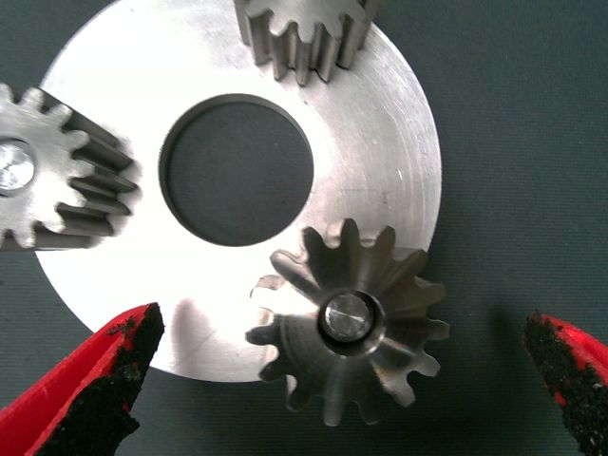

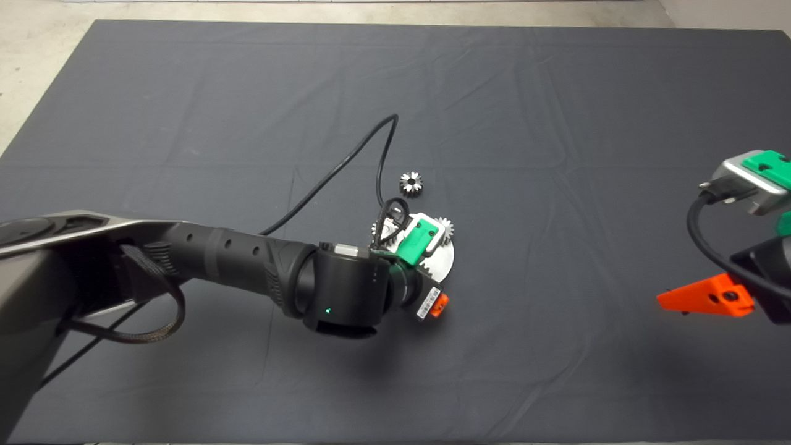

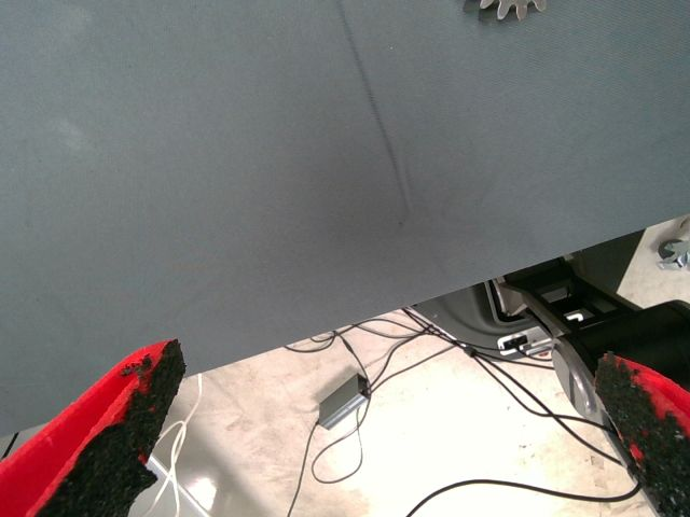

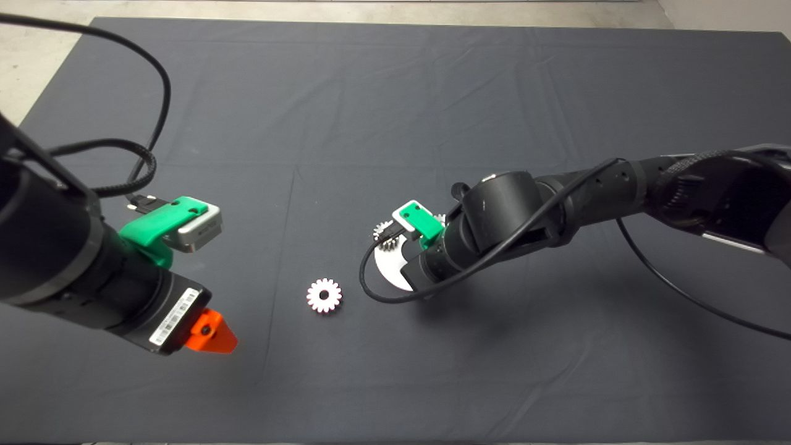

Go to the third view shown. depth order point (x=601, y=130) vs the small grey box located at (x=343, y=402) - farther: the small grey box located at (x=343, y=402)
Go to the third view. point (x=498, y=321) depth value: 1032mm
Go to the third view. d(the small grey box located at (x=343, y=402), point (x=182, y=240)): 1334mm
